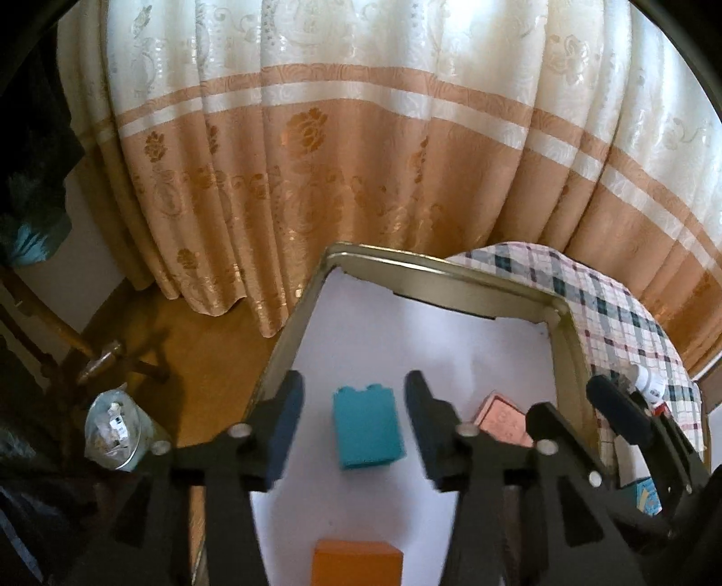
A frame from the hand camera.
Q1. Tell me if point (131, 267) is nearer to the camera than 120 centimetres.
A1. yes

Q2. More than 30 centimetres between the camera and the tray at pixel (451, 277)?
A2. no

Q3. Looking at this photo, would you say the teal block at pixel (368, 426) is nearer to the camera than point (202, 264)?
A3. yes

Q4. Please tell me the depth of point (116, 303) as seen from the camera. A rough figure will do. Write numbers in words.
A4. ninety centimetres

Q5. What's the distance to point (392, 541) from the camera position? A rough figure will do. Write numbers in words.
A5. eleven centimetres

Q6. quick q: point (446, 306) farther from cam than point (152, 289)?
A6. no

